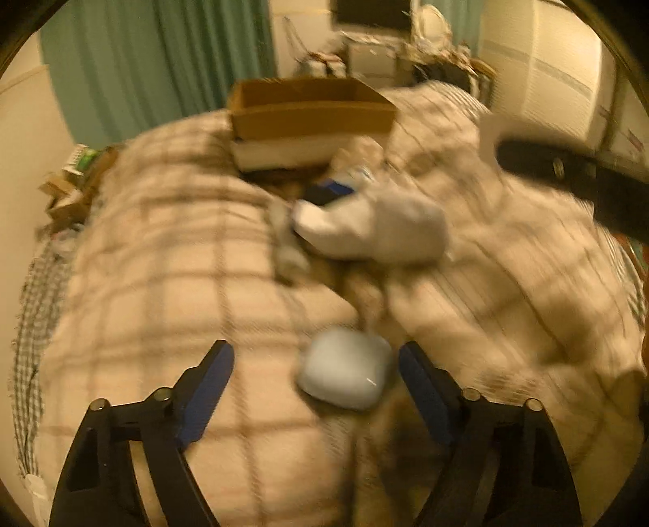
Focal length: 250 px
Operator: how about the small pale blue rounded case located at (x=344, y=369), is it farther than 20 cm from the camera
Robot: no
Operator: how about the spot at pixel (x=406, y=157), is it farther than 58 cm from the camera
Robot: no
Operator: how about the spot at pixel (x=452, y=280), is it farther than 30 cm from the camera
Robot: no
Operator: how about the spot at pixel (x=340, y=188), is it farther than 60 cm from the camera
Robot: no
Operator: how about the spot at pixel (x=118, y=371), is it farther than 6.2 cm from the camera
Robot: yes
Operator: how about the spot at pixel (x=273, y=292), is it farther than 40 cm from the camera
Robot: no
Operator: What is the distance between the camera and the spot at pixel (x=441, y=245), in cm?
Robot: around 15.6 cm
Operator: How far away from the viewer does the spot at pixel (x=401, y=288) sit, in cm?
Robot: around 16.6 cm
